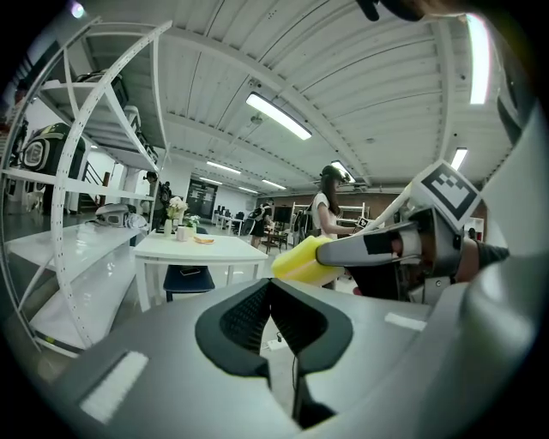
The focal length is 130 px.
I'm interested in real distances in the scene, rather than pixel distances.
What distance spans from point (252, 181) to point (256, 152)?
5.651ft

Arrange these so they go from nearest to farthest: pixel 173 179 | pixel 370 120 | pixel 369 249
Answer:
pixel 369 249 < pixel 370 120 < pixel 173 179

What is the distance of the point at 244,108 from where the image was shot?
1.924 m

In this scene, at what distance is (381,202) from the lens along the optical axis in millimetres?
3414

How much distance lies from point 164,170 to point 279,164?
4.064 metres

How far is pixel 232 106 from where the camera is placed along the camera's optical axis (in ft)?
6.219

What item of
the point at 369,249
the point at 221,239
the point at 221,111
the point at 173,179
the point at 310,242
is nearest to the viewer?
the point at 369,249

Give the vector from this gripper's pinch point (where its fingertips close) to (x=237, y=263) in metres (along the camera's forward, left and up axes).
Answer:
(0.685, 0.231, -0.248)

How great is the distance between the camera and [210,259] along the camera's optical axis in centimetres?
66.4

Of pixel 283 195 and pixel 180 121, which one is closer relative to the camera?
pixel 180 121

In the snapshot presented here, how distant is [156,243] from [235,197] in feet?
15.170

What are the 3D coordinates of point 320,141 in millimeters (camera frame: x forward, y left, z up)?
(2536, -1073, 1666)

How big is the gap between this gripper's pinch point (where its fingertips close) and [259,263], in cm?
83.6

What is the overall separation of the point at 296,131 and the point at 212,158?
11.638 ft

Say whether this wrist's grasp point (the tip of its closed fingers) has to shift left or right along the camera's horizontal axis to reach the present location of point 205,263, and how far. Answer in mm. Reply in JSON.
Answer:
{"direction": "left", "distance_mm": 381}

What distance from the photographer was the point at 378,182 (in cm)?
347.7

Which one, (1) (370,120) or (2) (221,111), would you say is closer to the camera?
(1) (370,120)

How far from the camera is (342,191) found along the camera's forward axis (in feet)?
14.429

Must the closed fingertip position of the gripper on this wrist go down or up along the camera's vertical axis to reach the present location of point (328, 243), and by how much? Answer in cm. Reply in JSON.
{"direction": "up", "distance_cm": 2.3}

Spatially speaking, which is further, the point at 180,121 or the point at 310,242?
the point at 180,121

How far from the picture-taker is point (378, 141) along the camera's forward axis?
1960mm

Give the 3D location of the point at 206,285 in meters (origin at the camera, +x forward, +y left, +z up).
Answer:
(0.884, 0.511, -0.533)

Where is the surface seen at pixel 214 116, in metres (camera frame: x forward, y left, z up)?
(2.159, 1.177, 2.095)

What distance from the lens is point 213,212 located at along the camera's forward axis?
15.625 ft

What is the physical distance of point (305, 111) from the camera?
1577 millimetres

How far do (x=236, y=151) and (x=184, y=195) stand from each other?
8.407 ft

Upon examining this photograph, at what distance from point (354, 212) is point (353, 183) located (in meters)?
1.005
